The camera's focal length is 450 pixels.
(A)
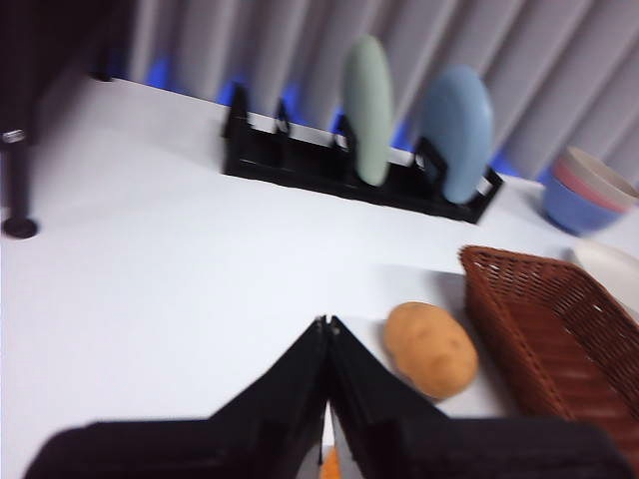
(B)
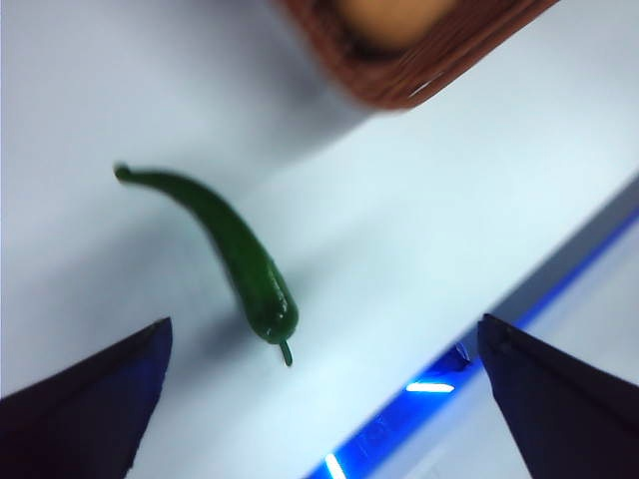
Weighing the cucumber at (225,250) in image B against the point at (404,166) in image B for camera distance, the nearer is the cucumber at (225,250) in image B.
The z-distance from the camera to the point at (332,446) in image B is 0.292 metres.
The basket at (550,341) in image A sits 0.498 metres from the camera.
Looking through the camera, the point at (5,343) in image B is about 0.262 metres away.
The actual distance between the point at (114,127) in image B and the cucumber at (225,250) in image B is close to 0.116 metres.
